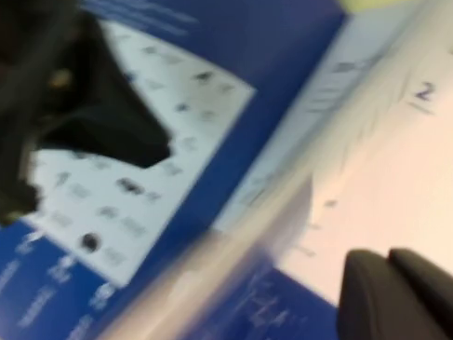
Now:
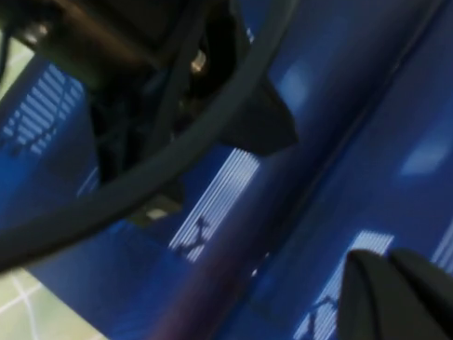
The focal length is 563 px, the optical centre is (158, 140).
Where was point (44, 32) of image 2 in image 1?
moved
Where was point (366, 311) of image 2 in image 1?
on the gripper
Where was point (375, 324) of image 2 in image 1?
on the gripper
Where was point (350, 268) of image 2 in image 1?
on the gripper
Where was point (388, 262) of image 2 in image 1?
on the gripper
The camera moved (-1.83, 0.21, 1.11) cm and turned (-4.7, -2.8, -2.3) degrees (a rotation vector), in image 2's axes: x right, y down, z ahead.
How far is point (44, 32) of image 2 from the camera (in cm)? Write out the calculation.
Same point in image 1: it moved, so can't triangulate
Depth ~ 15.9 cm
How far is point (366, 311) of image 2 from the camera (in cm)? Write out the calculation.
Same point in image 1: it moves with the camera, so can't triangulate
Depth ~ 9.7 cm
